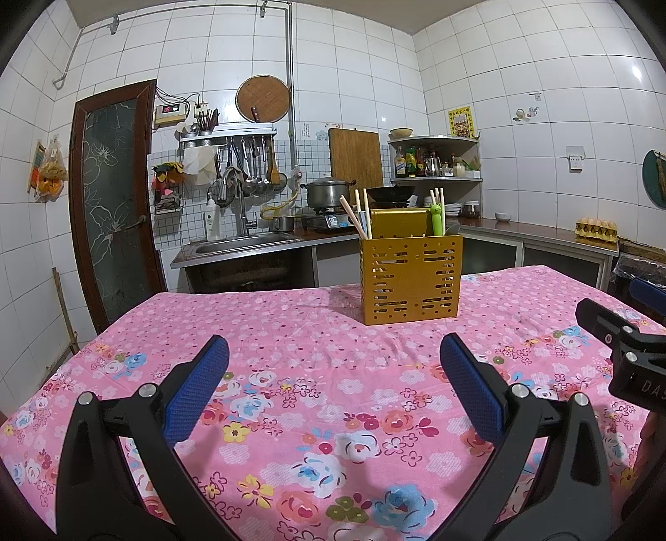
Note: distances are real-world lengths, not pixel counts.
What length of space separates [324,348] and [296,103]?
169.6 centimetres

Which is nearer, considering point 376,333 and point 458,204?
point 376,333

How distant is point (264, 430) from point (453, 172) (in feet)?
6.610

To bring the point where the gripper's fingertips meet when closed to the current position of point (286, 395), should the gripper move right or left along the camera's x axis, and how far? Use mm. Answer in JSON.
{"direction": "left", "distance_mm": 47}

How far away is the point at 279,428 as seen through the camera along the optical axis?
190mm

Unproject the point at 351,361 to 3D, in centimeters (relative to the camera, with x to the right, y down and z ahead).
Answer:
(2.3, 11.3, 29.0)

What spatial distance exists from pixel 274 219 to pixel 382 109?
128.8 centimetres

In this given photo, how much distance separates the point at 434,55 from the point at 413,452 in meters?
2.758

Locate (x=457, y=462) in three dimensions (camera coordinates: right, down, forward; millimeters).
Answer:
(94, 149, 134)

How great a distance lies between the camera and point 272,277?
3.804ft

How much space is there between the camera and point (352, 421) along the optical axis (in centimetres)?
19.7

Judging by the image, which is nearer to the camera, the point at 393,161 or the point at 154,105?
the point at 154,105

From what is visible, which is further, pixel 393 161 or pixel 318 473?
pixel 393 161

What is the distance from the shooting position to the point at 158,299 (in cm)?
49.1

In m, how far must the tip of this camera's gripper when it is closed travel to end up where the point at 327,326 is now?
0.248

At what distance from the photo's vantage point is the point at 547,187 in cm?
122.9

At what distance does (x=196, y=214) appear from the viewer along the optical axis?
4.499 ft

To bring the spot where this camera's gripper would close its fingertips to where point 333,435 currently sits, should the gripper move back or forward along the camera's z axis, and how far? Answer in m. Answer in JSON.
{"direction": "forward", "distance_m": 0.051}

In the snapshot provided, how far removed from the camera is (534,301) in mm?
368

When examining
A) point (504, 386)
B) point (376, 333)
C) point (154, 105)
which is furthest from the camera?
point (154, 105)

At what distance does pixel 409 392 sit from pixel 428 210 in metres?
0.298

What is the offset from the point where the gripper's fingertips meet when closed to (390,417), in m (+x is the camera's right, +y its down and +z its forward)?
(0.051, 0.101, 0.066)

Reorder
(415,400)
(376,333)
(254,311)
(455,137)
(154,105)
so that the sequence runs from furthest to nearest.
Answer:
(455,137), (154,105), (254,311), (376,333), (415,400)

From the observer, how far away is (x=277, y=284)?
1276mm

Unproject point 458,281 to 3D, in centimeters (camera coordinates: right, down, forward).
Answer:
(19.2, 2.4, 35.9)

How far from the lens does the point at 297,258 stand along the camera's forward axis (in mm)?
1244

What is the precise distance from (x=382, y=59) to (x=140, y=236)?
7.657 feet
